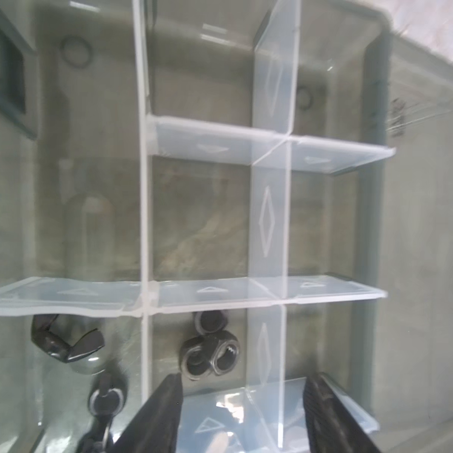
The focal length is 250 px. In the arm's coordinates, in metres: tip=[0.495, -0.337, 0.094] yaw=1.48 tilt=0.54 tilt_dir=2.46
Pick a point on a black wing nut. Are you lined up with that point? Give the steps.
Black wing nut: at (85, 346)
Going straight down, the gripper lands at: (204, 321)
Error right in the image ≈ -0.067 m
Error up in the image ≈ -0.004 m
Image right, in the arm's axes = (cos(yaw), sin(yaw)) = (cos(1.48), sin(1.48)) = (0.091, 0.996)
Image up, in the arm's axes = (-sin(yaw), cos(yaw)) = (-0.996, 0.091)
Move = error right × image right + error up × image up = -0.067 × (0.091, 0.996) + (-0.004) × (-0.996, 0.091) = (-0.002, -0.067) m
Target = tip + move = (0.495, -0.337) + (-0.002, -0.067) = (0.493, -0.404) m
Distance to move = √((-0.002)² + (-0.067)²) = 0.067 m
Lined up (within 0.02 m)? 0.067 ≥ 0.02, so no
